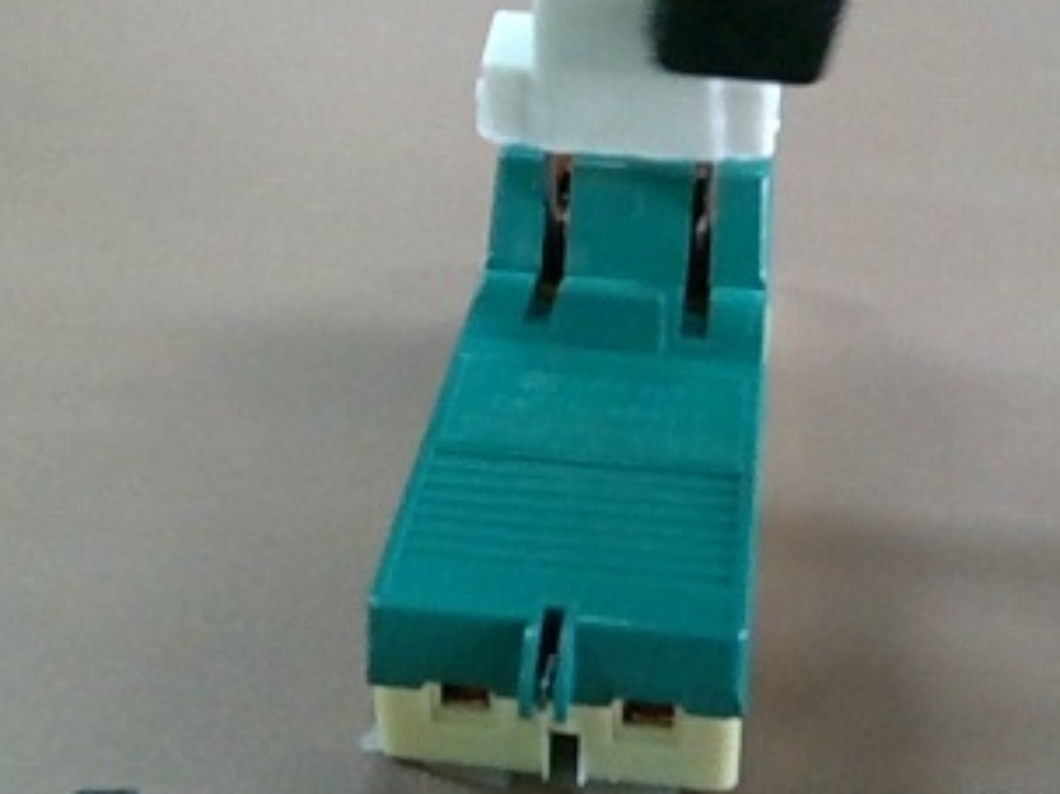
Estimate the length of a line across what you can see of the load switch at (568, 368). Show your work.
Physical size ≈ 4.3 cm
Edges: (452, 357), (765, 388)
Size in the image = √((765 - 452)² + (388 - 357)²) = 315 px
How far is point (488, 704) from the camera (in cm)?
15.8
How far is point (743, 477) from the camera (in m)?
0.17
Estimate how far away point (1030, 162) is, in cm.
30.5
